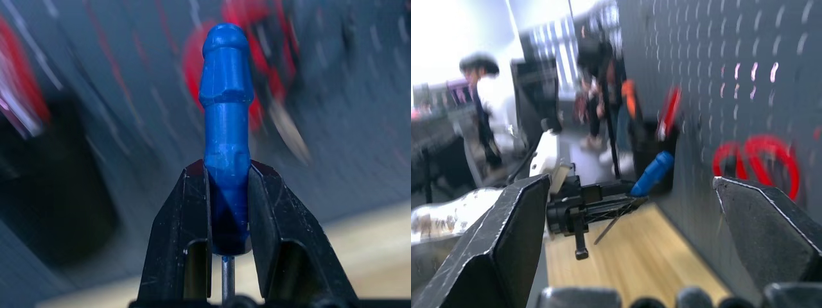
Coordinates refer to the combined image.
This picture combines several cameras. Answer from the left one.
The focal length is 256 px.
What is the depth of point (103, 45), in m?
0.19
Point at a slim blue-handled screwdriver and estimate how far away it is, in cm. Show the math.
Position in the image: (226, 122)
Endpoints: (220, 254), (229, 24)
Size in pixels = √((229 - 220)² + (254 - 24)²) = 230 px
Actual size ≈ 9.2 cm
Distance = focal length × actual size / size in pixels = 256 × 9.2 / 230 = 10.2 cm
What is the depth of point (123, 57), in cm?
19.9
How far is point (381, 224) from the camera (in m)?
0.32
